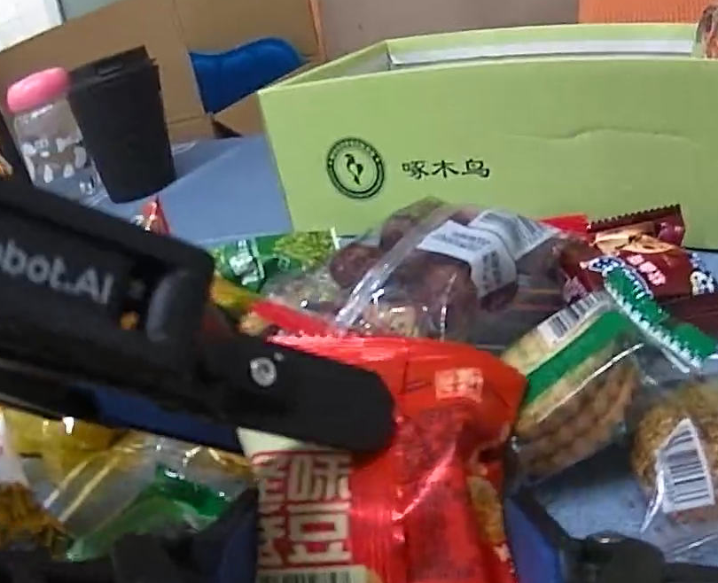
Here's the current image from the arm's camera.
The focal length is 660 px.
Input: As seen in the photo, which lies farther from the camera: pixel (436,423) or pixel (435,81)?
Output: pixel (435,81)
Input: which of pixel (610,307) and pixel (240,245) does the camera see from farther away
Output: pixel (240,245)
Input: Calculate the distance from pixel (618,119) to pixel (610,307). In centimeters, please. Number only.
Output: 13.4
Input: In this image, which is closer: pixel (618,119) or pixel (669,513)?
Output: pixel (669,513)
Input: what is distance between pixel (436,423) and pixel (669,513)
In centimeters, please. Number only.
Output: 6.0
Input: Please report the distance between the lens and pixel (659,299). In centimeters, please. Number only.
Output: 21.3
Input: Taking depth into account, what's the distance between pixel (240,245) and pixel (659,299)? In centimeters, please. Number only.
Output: 19.7
